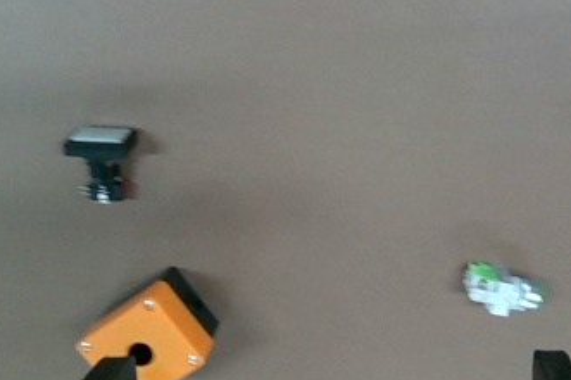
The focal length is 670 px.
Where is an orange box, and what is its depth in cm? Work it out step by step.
Position in the image: (163, 325)
Edge pixels: (124, 304), (181, 379)
Apparent size = √((181 − 124)² + (379 − 304)²) = 94 px
Actual size ≈ 7.6 cm
Depth = focal length × actual size / apparent size = 670 × 7.6 / 94 = 54.2 cm
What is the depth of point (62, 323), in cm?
59.6
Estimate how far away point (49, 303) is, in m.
0.59
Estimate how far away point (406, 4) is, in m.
0.55
